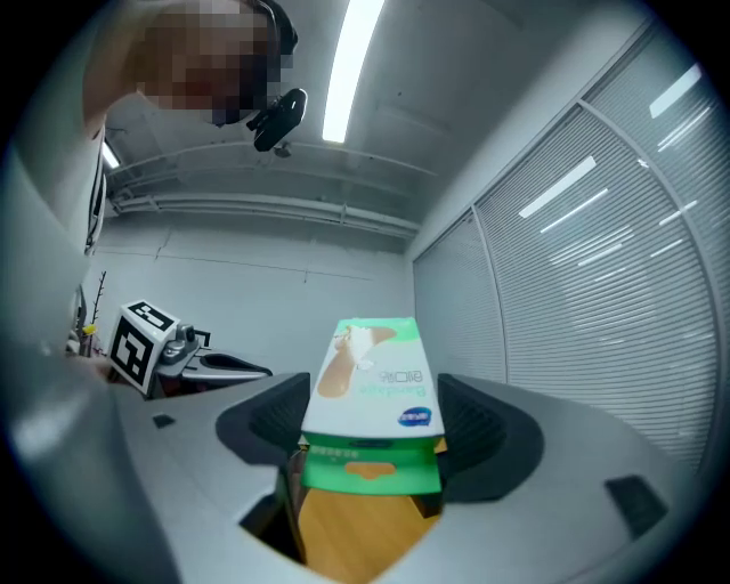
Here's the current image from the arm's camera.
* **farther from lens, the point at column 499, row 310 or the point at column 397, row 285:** the point at column 397, row 285
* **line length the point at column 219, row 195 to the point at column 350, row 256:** 1.84 m
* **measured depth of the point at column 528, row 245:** 0.77 m
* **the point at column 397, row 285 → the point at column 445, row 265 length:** 0.87 m
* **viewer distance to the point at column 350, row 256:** 2.33 m
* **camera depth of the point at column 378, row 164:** 2.05 m
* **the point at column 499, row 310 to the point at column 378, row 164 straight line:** 2.26 m
